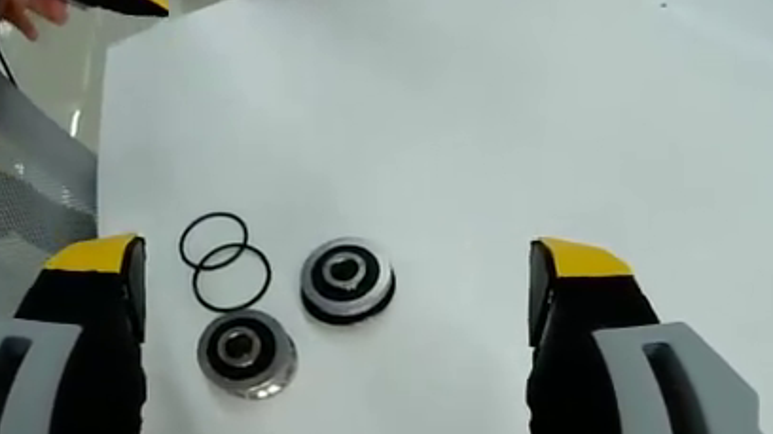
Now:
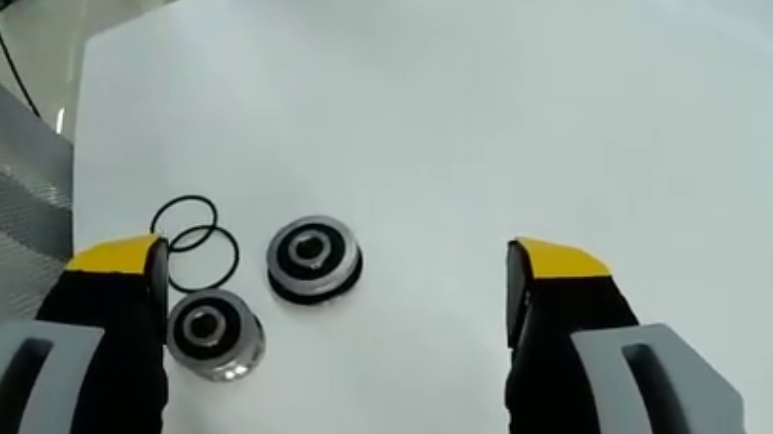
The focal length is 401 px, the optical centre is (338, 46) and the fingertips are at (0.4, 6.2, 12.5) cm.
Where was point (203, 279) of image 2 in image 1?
[235, 298]
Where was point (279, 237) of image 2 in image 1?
[313, 258]
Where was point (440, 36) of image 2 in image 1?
[465, 52]
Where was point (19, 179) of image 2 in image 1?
[33, 182]
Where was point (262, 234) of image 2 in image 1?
[295, 254]
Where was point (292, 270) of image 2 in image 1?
[327, 291]
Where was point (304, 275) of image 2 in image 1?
[338, 297]
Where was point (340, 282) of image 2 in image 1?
[373, 304]
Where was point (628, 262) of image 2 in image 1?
[646, 268]
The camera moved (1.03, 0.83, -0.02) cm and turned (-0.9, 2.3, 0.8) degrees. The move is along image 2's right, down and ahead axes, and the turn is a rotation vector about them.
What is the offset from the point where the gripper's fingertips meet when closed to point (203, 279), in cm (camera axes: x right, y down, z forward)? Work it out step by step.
Match in image 1: (235, 298)
Lens distortion: too large to triangulate
Depth ≈ 17.1 cm
Right of the camera ≈ -6.9 cm
Down from the camera ≈ 11.8 cm
Offset = (right, down, depth) - fingertips = (-6.9, 11.8, 17.1) - (0.4, 6.2, 12.5) = (-7.3, 5.6, 4.6) cm
Between the fingers? no
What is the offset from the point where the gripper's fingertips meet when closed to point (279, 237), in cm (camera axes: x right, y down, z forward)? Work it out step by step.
Match in image 1: (313, 258)
Lens distortion: too large to triangulate
Depth ≈ 17.2 cm
Right of the camera ≈ -2.8 cm
Down from the camera ≈ 9.0 cm
Offset = (right, down, depth) - fingertips = (-2.8, 9.0, 17.2) - (0.4, 6.2, 12.5) = (-3.2, 2.8, 4.7) cm
Between the fingers? no
